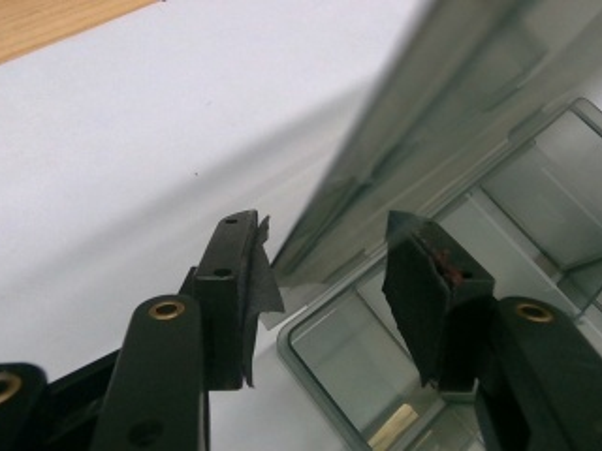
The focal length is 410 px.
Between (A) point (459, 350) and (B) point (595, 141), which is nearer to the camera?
(A) point (459, 350)

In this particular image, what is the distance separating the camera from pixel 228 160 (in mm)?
206

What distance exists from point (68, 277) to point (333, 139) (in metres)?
0.146

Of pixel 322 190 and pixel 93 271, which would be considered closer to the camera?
pixel 93 271

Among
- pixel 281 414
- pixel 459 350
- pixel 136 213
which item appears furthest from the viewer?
pixel 136 213

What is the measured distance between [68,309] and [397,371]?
0.143 m

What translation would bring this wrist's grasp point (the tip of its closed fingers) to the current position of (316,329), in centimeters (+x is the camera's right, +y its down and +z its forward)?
(0.1, 3.9, 6.7)

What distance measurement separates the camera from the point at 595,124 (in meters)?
0.209

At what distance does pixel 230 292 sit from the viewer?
0.075m

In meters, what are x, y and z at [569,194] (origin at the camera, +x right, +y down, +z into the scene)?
(0.121, -0.014, 0.189)

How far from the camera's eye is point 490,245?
0.177 metres

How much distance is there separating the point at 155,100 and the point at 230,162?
54mm

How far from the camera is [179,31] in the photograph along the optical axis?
0.233 m

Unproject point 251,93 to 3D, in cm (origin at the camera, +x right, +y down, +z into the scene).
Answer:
(-2.8, -7.4, 22.5)

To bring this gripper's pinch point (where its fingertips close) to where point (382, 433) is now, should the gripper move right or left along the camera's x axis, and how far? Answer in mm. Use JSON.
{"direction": "right", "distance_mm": 28}

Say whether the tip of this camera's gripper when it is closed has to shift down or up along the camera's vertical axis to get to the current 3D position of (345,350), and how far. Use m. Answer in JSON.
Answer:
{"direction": "down", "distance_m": 0.048}

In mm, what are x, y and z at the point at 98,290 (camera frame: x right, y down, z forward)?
(-87, 28, 170)

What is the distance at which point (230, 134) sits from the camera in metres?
0.212

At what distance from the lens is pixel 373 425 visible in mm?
170

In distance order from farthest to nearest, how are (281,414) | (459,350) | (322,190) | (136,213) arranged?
(322,190)
(136,213)
(281,414)
(459,350)

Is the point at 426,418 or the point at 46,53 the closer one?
the point at 426,418

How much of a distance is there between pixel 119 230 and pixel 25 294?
0.045 metres

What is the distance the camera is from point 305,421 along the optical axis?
16.6 cm

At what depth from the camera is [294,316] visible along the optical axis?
0.140 meters

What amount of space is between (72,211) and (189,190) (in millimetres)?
53

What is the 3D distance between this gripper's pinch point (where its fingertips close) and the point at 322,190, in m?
0.100

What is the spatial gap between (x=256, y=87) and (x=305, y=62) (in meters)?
0.036
